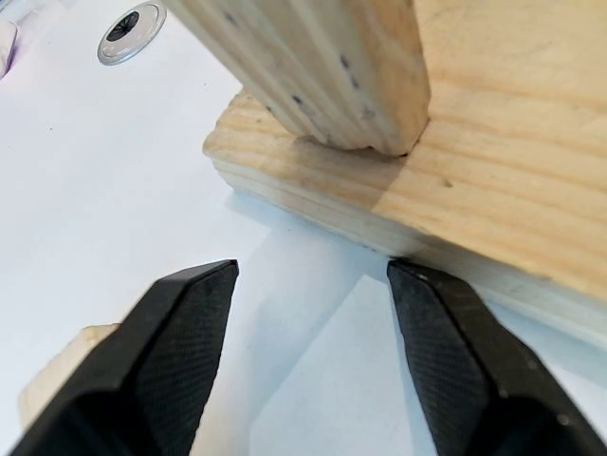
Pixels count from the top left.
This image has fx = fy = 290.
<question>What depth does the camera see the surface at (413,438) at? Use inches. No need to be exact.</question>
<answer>About 3 inches</answer>
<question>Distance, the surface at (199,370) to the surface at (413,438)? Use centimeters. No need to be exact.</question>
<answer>About 6 centimeters</answer>
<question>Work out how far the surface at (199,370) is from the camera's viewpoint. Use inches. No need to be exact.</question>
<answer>About 3 inches</answer>
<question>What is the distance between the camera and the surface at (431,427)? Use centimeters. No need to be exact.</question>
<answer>About 7 centimeters</answer>
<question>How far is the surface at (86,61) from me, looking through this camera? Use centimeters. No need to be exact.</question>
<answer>About 22 centimeters</answer>
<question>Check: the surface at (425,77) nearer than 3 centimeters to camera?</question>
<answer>No</answer>
